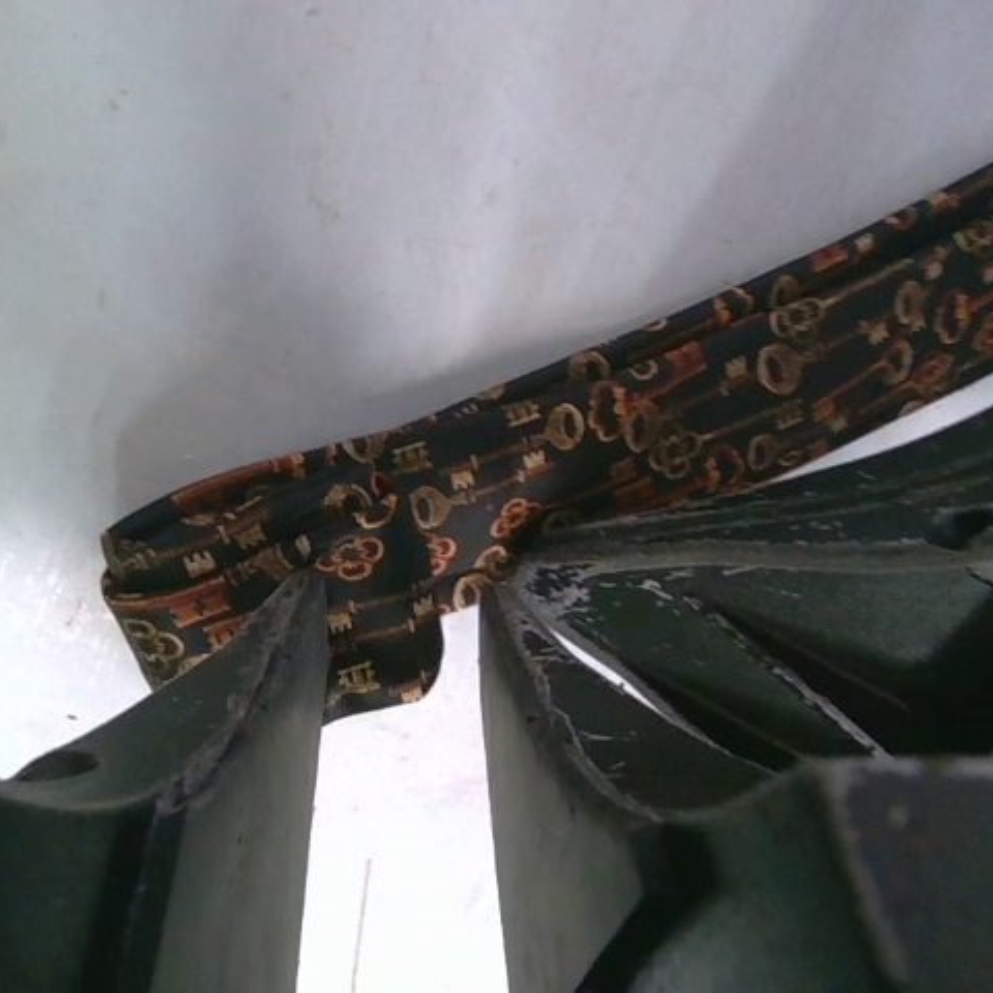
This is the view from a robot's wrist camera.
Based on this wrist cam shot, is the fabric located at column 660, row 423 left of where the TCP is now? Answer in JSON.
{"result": false}
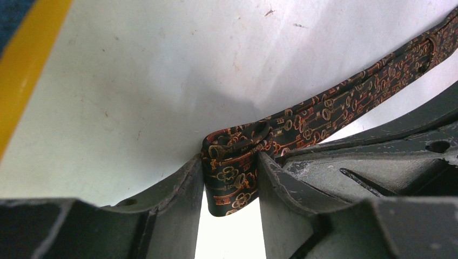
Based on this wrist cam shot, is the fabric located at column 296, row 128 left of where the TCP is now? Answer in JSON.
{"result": false}
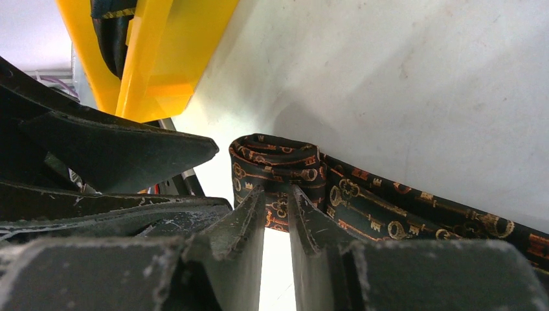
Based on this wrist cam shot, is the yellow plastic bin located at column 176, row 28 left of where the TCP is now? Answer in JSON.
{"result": true}
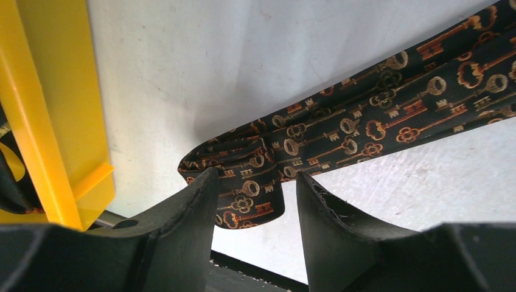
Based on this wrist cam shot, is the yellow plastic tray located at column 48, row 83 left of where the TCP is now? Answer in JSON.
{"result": true}
